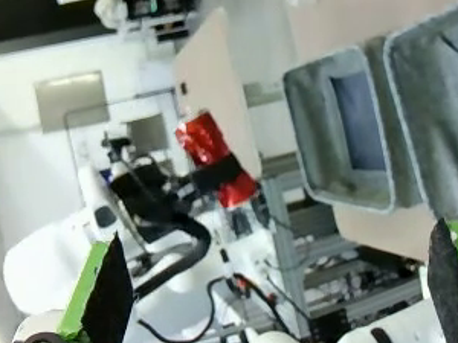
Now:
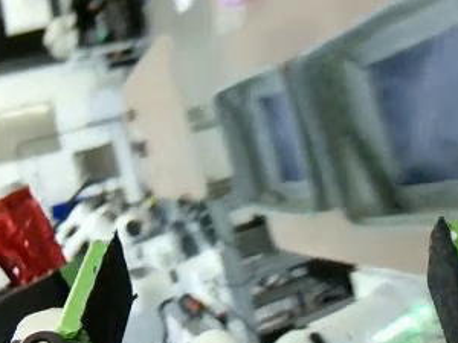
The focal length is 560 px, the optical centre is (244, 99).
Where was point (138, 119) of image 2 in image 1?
[189, 93]
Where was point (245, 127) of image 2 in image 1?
[312, 108]
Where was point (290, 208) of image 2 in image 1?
[364, 200]
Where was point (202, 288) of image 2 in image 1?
[253, 269]
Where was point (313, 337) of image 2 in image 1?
[375, 332]
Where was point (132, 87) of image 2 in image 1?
[183, 60]
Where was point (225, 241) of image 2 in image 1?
[278, 222]
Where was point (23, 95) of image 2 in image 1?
[72, 65]
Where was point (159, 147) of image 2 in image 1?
hidden
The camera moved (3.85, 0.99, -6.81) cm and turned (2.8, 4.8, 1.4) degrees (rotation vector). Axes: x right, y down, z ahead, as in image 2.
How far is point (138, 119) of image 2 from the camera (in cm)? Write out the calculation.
Match in image 1: (189, 93)
Lens distortion: small
Without the rotation = (189, 93) rotated by (-2.8, -4.8, -1.4) degrees = (141, 122)
Disparity in x = 141 - 138 = 3 px, too small to triangulate
Depth ≈ 253.6 cm
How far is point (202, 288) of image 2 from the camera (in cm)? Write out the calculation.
Match in image 1: (253, 269)
Lens distortion: too large to triangulate
Depth ≈ 199.7 cm
